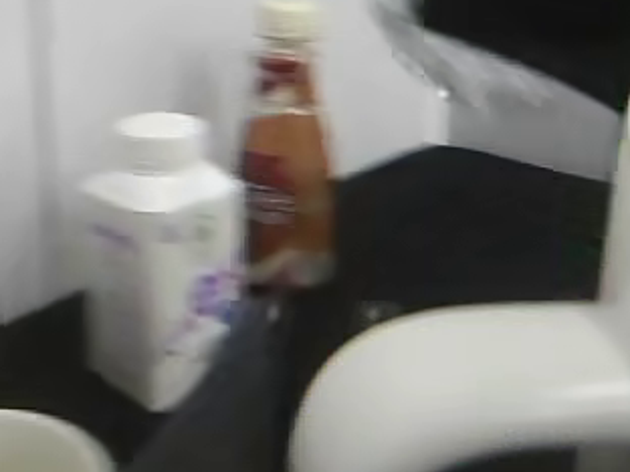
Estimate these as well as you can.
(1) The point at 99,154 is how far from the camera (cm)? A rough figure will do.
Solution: 55cm.
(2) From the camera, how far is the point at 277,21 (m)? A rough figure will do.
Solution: 0.53m.
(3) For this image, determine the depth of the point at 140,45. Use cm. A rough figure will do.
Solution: 56cm.
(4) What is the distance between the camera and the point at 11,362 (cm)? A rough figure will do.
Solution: 50cm.
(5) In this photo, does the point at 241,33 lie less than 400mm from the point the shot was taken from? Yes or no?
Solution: No.
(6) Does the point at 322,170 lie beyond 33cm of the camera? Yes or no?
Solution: Yes.
